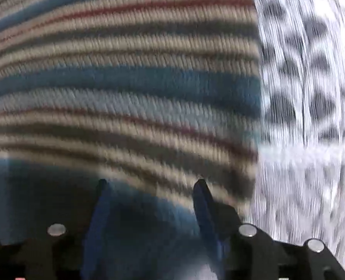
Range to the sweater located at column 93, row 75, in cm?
20.0 cm.
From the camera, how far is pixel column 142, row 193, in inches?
7.4 in.
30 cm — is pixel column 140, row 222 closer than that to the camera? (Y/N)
Y.
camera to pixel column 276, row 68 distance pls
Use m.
0.175 m.
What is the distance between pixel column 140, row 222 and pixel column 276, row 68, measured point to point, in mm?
170 mm.
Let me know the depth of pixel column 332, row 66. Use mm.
165 mm.
